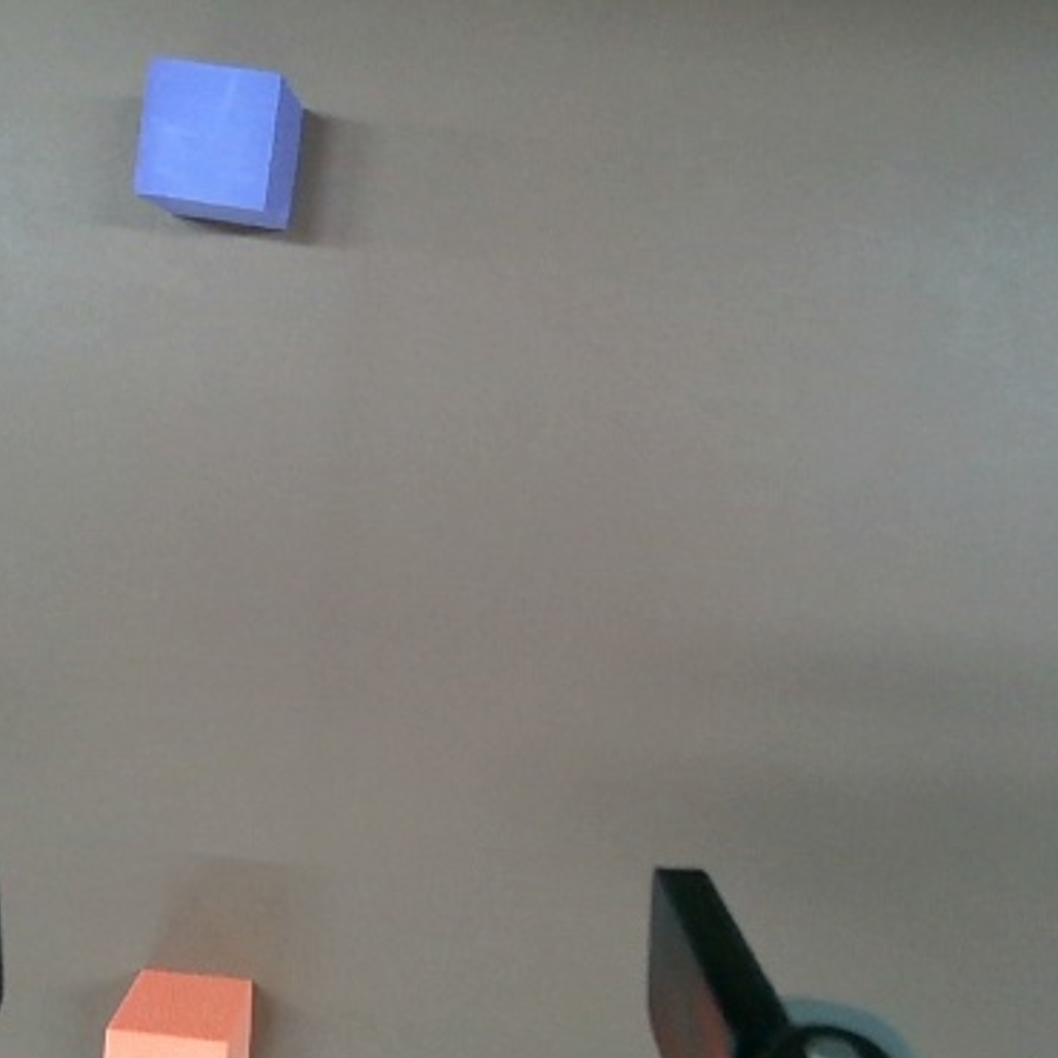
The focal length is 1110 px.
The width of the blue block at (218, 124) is 6.8 centimeters.
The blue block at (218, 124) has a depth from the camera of 48.2 centimeters.
